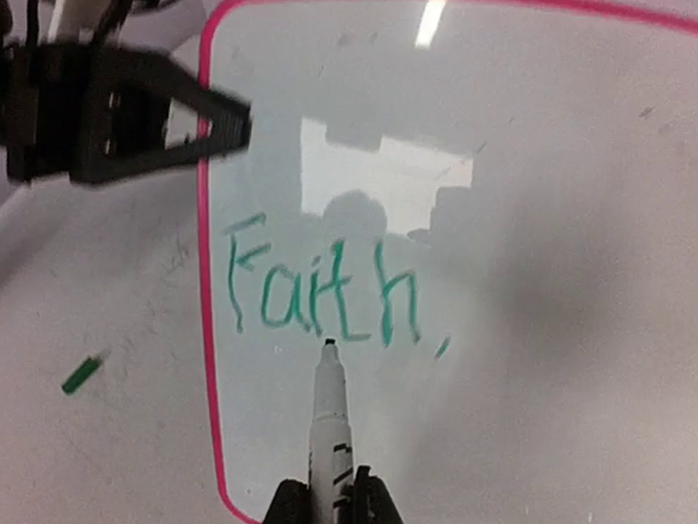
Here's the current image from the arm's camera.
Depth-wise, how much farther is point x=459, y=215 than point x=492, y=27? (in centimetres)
2.5 cm
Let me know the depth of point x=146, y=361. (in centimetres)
38.8 cm
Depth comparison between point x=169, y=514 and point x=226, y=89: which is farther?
Point x=169, y=514
